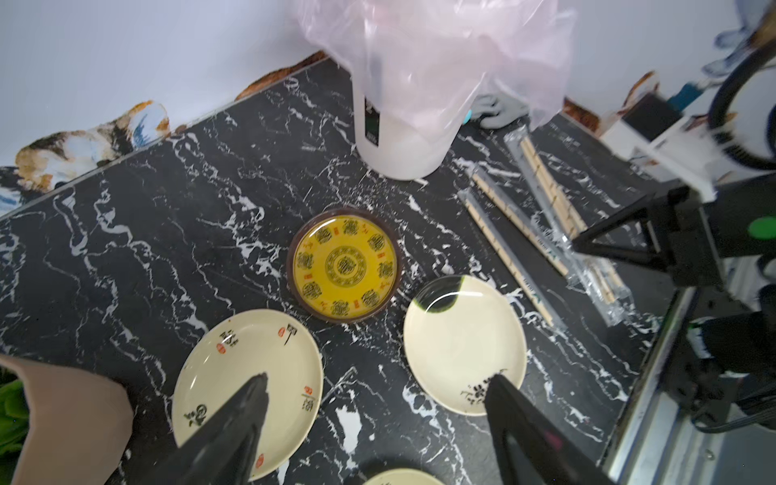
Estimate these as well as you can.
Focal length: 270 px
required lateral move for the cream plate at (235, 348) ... left
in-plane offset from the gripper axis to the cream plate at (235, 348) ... 0.162 m left and 0.154 m down
